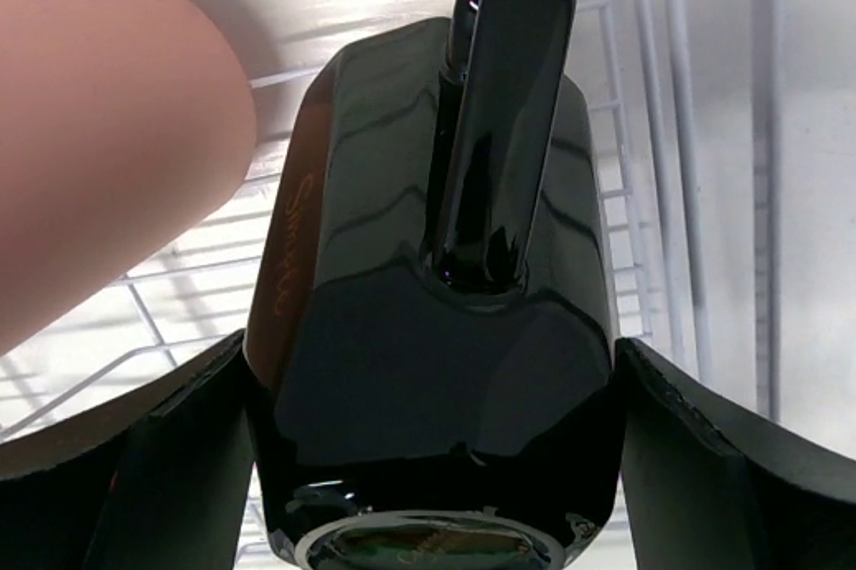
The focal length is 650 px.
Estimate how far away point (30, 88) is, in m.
0.131
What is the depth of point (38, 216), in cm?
12.3
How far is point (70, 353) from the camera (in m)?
0.301
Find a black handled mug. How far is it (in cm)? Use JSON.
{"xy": [436, 422], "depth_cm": 9.9}
